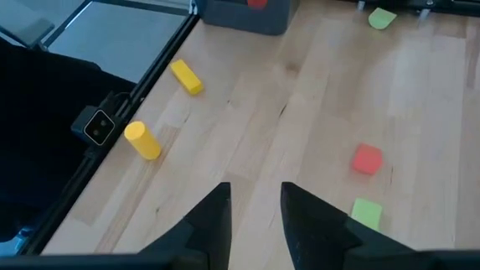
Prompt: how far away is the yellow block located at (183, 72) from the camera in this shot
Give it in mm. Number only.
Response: 471

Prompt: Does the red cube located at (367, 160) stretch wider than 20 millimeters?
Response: yes

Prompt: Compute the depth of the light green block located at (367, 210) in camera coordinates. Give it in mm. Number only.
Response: 325

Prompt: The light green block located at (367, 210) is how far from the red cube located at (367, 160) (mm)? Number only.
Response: 64

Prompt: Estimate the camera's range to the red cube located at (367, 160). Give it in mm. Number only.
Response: 348

